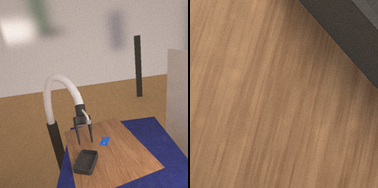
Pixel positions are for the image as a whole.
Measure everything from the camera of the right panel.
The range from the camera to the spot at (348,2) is 14.6 cm.
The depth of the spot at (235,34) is 16.4 cm.
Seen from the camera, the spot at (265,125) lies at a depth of 15.8 cm.
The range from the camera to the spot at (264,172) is 15.4 cm.
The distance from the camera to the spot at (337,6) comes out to 15.3 cm.
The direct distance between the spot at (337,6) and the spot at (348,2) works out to 0.8 cm.
